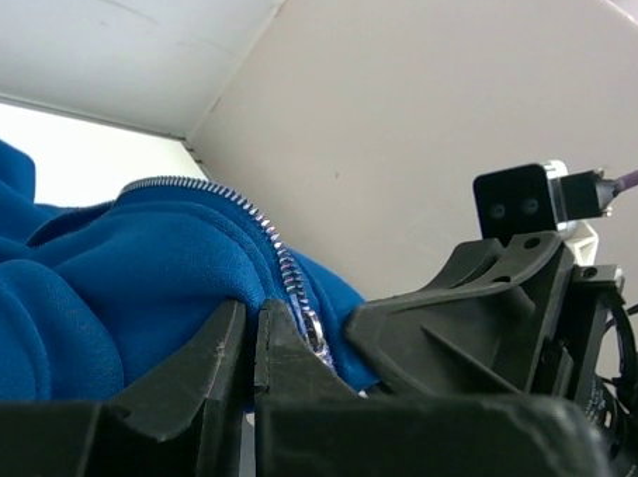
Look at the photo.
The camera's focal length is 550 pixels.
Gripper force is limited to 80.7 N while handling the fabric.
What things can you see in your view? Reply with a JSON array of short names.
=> ["blue fabric with a zipper", "dark gripper jaws", "black mechanical device", "black bracket", "cables", "pale background surfaces"]
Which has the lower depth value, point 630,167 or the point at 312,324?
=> The point at 312,324
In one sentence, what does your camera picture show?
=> It shows blue zippered fabric at my dark gripper jaws, with a second black mechanical device beside it against a pale background.
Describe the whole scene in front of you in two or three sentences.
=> A bunched piece of blue fabric with a metal zipper is in front of my gripper's dark jaws. To the right is another black mechanical device with a small black bracket on top and some cables. The background is made up of plain pale surfaces.
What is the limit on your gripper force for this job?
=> 80.7 N
